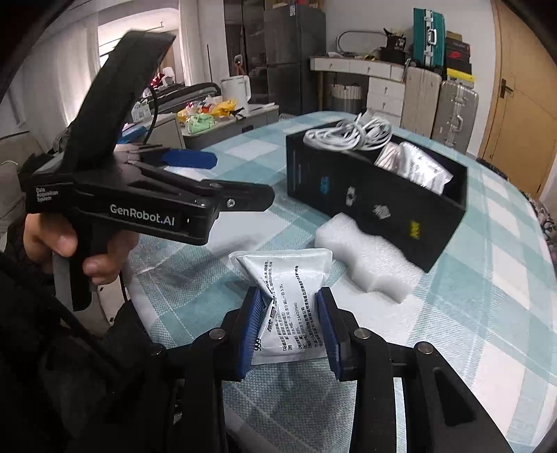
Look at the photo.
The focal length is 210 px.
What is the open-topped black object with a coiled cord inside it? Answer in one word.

Box

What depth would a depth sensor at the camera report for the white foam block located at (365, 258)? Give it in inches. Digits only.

6.1

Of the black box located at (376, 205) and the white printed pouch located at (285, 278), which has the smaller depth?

white printed pouch

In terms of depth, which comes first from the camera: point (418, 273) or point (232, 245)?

point (418, 273)

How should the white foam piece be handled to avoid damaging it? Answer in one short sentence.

Grip it gently so the foam doesn't dent or break.

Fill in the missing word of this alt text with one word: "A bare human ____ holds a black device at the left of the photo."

Hand

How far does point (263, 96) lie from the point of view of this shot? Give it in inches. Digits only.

92.8

